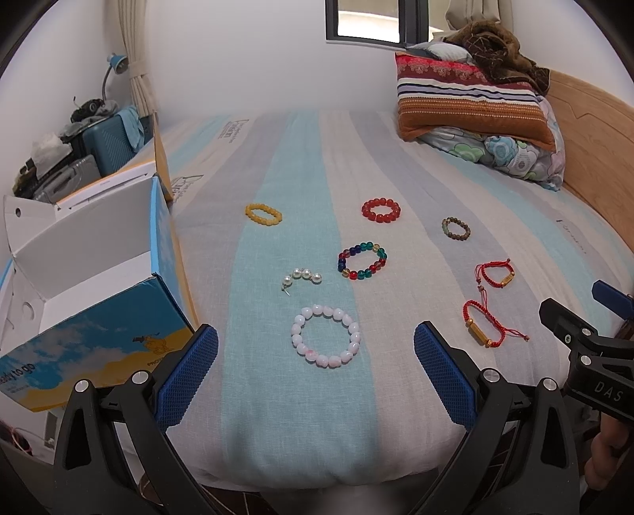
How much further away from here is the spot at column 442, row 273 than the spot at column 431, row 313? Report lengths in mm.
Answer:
46 mm
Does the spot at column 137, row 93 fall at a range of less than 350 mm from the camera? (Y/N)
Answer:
N
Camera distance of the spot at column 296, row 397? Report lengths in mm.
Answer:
195 mm
